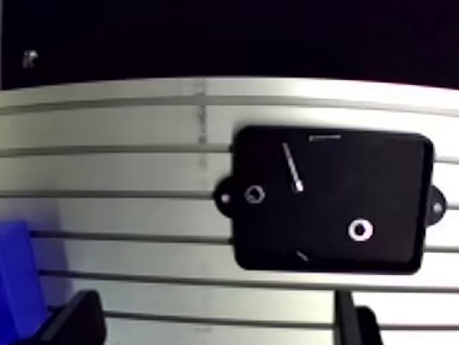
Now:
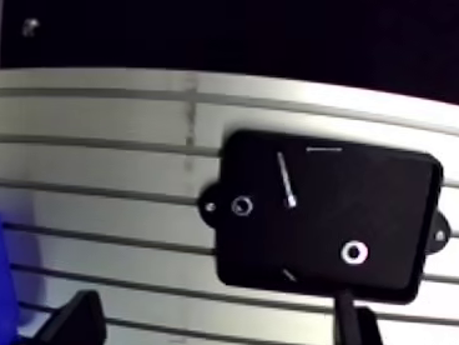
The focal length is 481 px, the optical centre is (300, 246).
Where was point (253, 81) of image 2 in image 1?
[257, 81]
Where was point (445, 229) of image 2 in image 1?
[442, 201]
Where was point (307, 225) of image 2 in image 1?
[314, 208]
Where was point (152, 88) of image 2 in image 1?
[165, 94]
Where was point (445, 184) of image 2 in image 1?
[437, 160]
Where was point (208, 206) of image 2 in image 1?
[224, 198]
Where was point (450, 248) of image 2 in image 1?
[448, 218]
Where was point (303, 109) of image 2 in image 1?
[303, 103]
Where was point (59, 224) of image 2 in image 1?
[84, 227]
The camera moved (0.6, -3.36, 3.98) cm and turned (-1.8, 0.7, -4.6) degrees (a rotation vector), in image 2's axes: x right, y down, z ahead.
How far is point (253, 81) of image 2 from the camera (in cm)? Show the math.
Same point in image 1: (257, 81)
Lens distortion: too large to triangulate
Depth by eye ≈ 41.2 cm
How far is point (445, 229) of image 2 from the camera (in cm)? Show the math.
Same point in image 1: (442, 201)
Lens distortion: too large to triangulate
Depth by eye ≈ 44.6 cm
